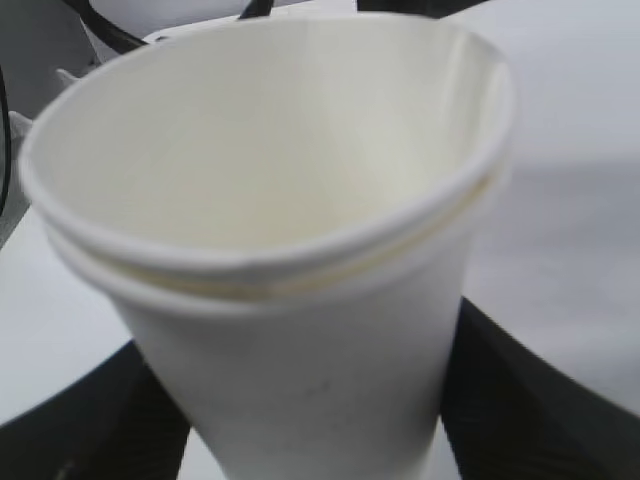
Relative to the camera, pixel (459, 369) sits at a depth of 10.1 cm.
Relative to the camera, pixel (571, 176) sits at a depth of 28.6 cm.
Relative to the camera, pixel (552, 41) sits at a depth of 42.3 cm.
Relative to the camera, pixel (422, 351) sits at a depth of 8.0 cm.
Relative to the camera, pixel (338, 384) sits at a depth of 7.2 cm.
